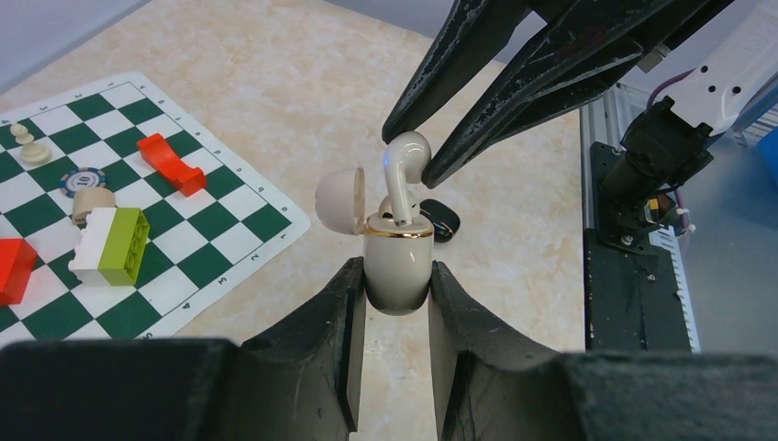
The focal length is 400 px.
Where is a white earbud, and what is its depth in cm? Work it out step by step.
Location: (409, 152)
Edges: (391, 210), (414, 132)
Apparent size = √((414 - 391)² + (210 - 132)²) = 81 px
Real size ≈ 2.6 cm
Depth = focal length × real size / apparent size = 400 × 2.6 / 81 = 12.8 cm
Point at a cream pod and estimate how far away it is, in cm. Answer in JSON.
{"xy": [395, 229], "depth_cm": 11.8}
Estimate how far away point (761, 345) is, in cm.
45.4
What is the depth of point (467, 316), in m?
0.092
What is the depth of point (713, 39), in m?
0.650
